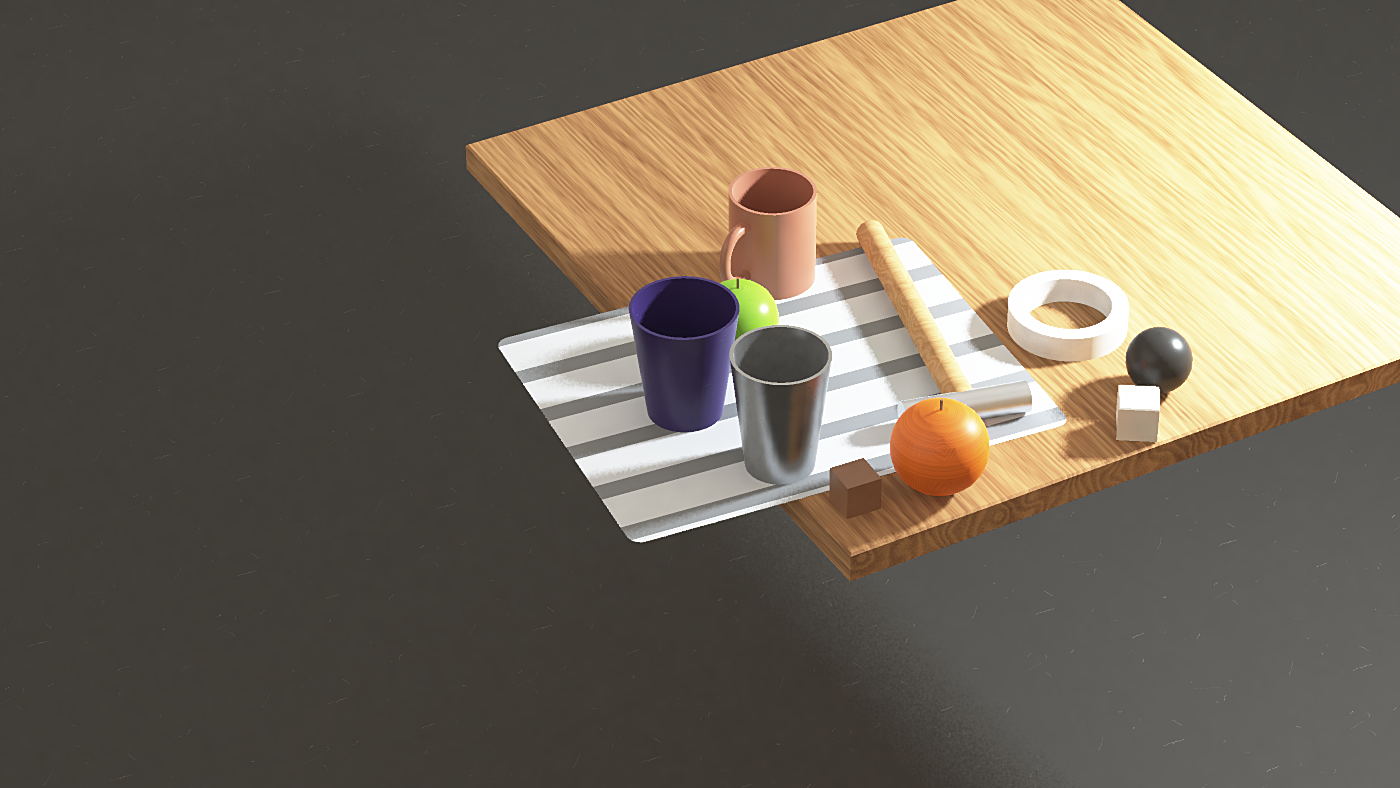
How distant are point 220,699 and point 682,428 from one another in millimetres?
983

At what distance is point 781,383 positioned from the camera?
289.4cm

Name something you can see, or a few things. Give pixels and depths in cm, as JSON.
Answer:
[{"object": "hammer", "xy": [933, 338], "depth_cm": 308.9}, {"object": "cup", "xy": [684, 349], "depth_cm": 296.0}]

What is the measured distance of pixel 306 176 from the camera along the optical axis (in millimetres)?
4638

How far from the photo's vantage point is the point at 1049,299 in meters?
3.173

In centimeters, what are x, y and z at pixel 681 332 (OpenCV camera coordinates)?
(-1.6, -5.2, 304.9)

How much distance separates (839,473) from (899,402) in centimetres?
12.1

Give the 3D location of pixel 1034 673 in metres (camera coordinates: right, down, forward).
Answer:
(0.356, 0.297, 3.848)

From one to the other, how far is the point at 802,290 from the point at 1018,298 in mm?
192

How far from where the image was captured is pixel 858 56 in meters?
3.514

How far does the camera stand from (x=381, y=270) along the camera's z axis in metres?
4.466

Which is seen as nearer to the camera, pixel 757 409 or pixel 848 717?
pixel 757 409

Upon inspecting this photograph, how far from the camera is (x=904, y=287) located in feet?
10.338

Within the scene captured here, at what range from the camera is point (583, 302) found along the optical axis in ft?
14.460

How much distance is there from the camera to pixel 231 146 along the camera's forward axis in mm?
4697

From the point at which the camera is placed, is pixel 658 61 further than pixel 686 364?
Yes

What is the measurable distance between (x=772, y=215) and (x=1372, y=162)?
1.725 metres
